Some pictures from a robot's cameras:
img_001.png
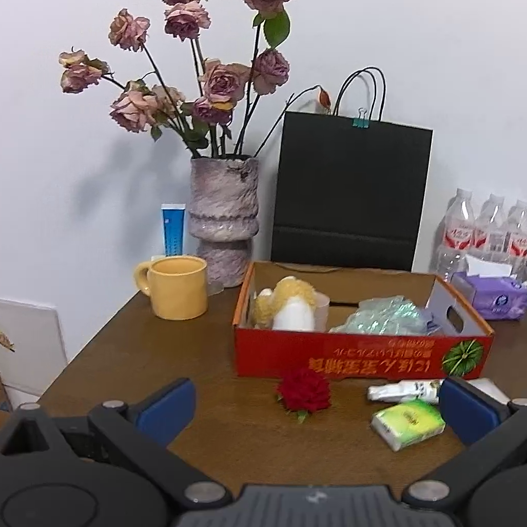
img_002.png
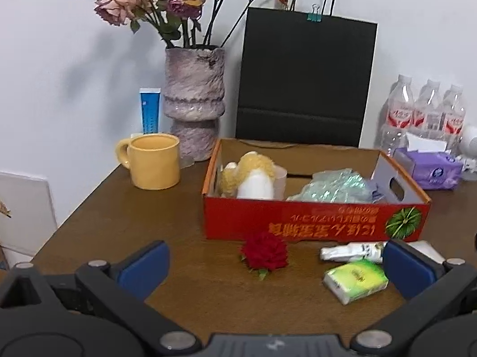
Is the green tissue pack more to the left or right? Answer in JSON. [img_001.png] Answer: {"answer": "right"}
